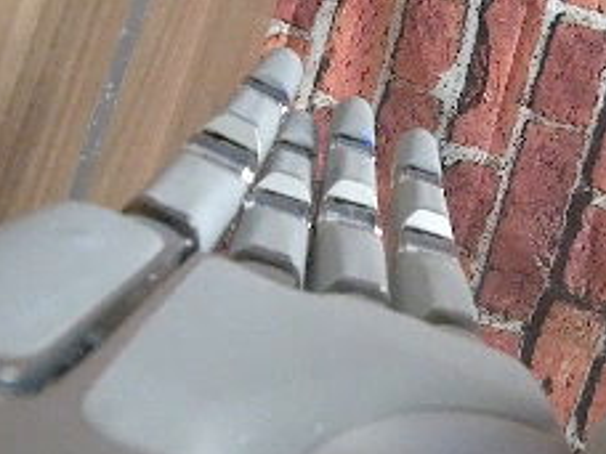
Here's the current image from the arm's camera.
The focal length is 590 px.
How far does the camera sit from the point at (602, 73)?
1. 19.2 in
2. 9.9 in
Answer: 1
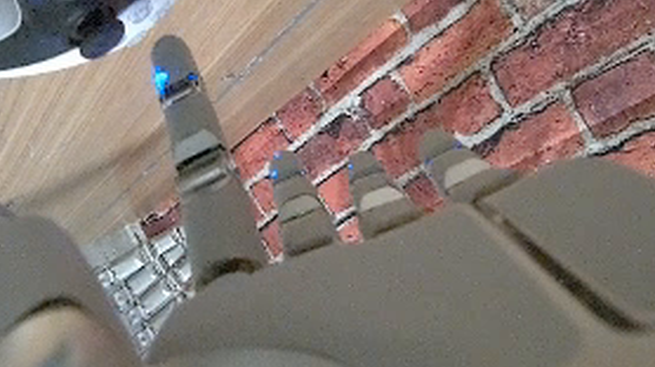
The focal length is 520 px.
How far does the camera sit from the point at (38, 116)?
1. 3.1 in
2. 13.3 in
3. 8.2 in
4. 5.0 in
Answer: 2
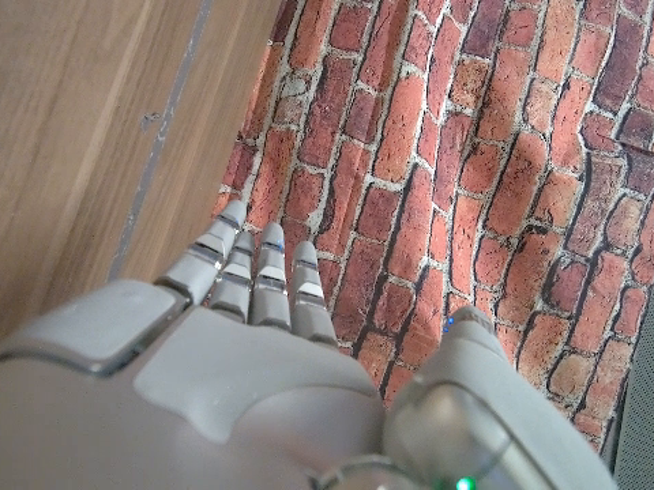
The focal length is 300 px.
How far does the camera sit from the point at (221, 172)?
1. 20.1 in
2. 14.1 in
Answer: 1
